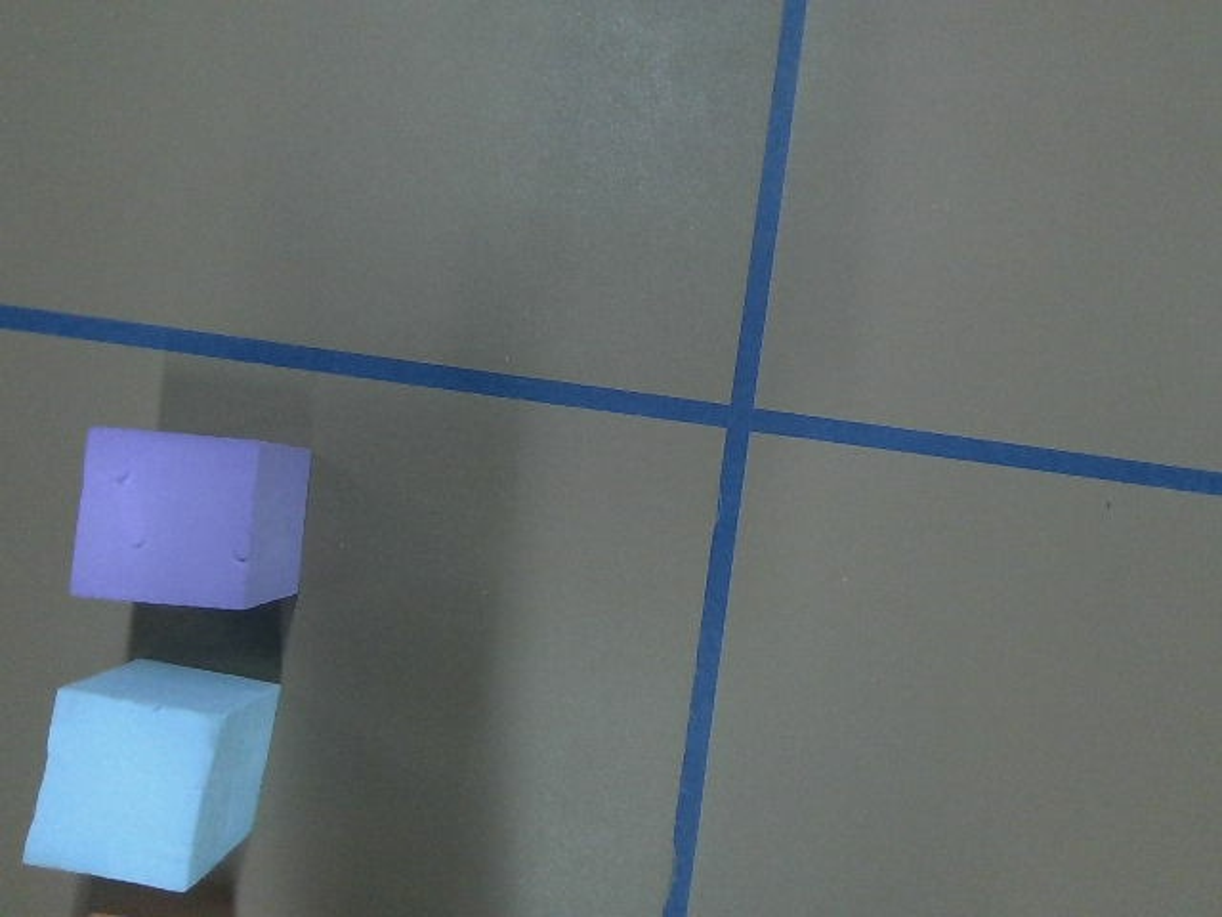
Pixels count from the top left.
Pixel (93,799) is 6.2 cm above the tabletop.
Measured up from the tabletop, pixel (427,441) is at 0.0 cm.
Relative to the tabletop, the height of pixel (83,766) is 6.2 cm.
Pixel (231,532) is 6.1 cm above the tabletop.
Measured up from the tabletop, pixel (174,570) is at 6.1 cm.
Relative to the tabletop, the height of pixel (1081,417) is 0.0 cm.
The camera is 37.7 cm above the tabletop.
